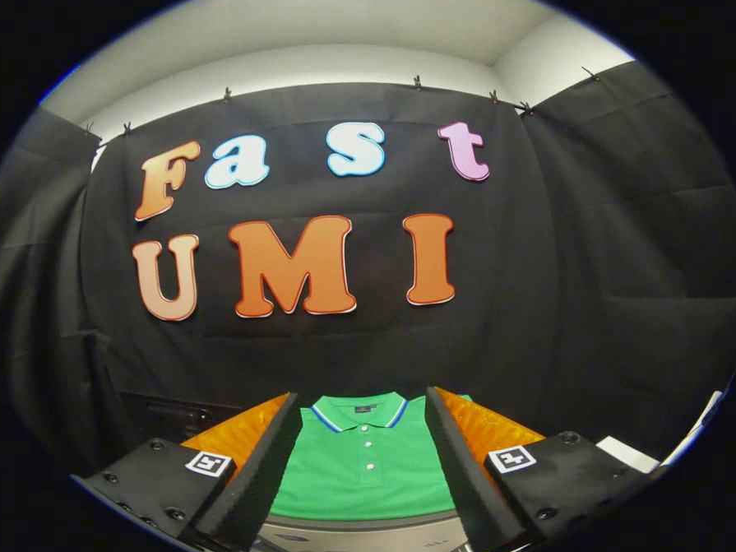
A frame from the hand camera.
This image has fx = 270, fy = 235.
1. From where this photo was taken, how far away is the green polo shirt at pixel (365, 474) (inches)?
9.9 inches.
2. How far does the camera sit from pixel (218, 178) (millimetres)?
760 millimetres.
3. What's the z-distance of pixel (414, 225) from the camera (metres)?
0.808 metres.
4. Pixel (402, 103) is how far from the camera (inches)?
32.4 inches.
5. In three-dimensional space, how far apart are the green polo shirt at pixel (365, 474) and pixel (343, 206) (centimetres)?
75.6 centimetres.
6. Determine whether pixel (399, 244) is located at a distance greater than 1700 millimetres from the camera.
No.
